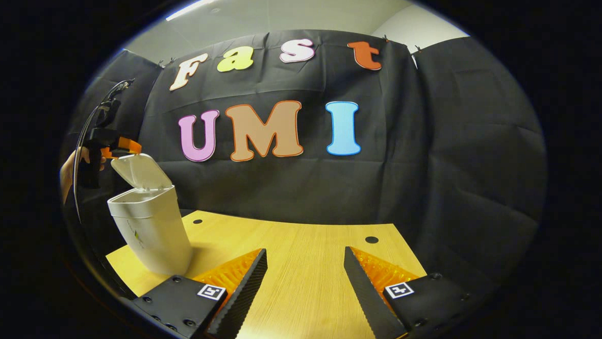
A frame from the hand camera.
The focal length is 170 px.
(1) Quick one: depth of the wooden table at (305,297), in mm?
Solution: 290 millimetres
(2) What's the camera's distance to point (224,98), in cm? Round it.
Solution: 74 centimetres
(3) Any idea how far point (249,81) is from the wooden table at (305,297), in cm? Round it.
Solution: 100 centimetres
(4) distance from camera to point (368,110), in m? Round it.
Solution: 0.68 metres
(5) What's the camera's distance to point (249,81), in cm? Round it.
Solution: 73 centimetres
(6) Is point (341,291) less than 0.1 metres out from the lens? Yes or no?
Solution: No
